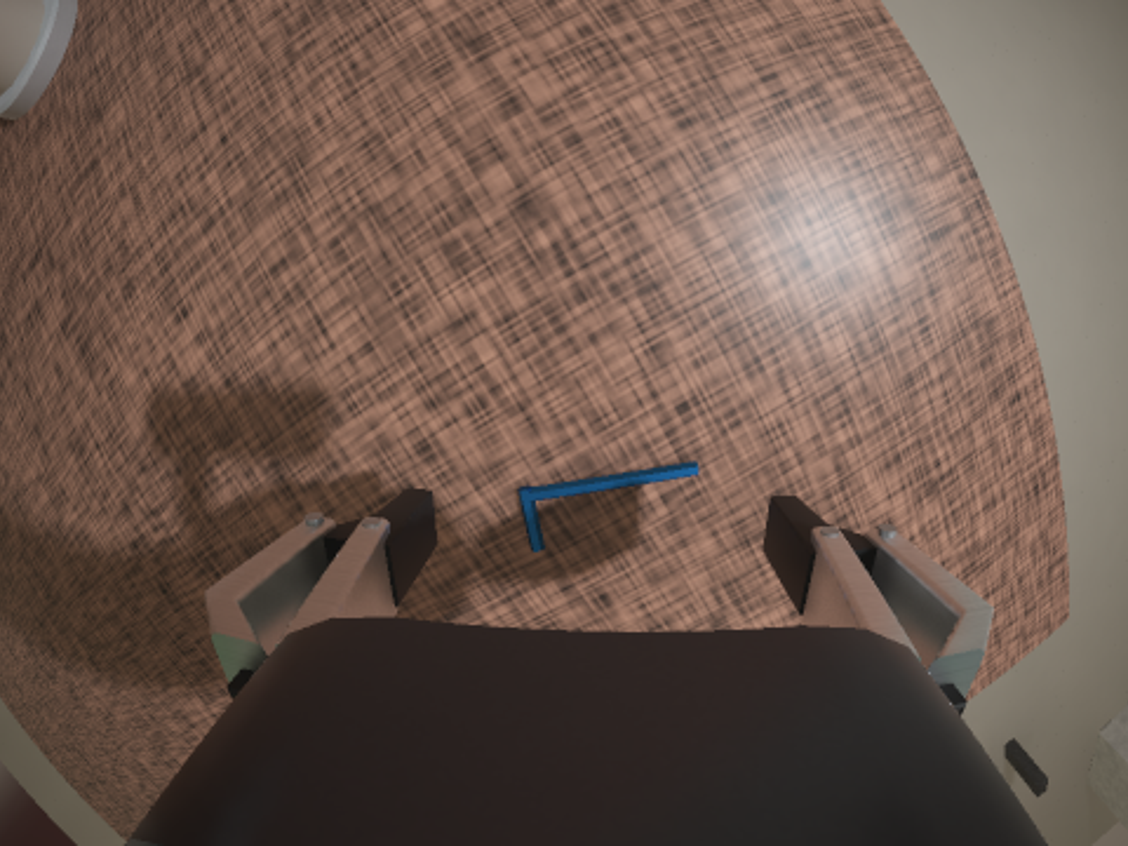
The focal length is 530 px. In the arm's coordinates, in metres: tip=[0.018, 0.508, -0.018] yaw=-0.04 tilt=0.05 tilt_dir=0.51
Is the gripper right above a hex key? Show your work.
Hex key: pixel (591, 487)
Where the gripper would land: (595, 456)
Offset right in the image: about -0.002 m
Offset up in the image: about -0.011 m
Image right, in the arm's axes = (cos(yaw), sin(yaw)) = (cos(-0.04), sin(-0.04)) = (0.999, -0.040)
Image up, in the arm's axes = (-sin(yaw), cos(yaw)) = (0.040, 0.999)
Move = offset right * image right + offset up * image up = -0.002 * (0.999, -0.040) + (-0.011) * (0.040, 0.999) = (-0.002, -0.011) m
New position = tip + move = (0.018, 0.508) + (-0.002, -0.011) = (0.016, 0.497) m
Length of the move = sqrt((-0.002)^2 + (-0.011)^2) = 0.011 m
Lined up (within 0.02 m)? 0.011 < 0.02, so yes
